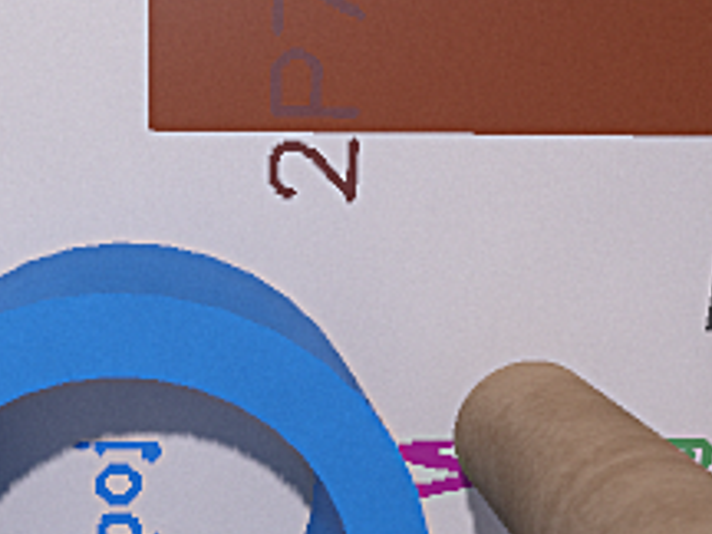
Find the distance between the point at (433,291) and the camera. I need it in mm. Approx. 208 millimeters
Find the distance between the point at (578,416) and the camera. I need it in mm. Approx. 180 millimeters
Find the distance between the point at (97,423) and the camera. I need it in mm. Approx. 201 millimeters
